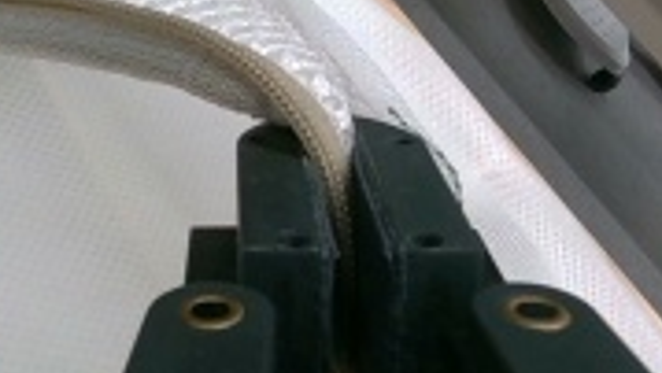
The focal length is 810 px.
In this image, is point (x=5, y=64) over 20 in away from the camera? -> no
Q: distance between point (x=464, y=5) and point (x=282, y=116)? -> 67.8 in
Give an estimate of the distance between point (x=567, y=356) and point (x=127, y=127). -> 10.4 in
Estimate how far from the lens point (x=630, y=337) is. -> 15.8 in
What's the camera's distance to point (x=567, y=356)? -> 2.6 in
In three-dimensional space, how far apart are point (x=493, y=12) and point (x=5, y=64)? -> 63.9 in
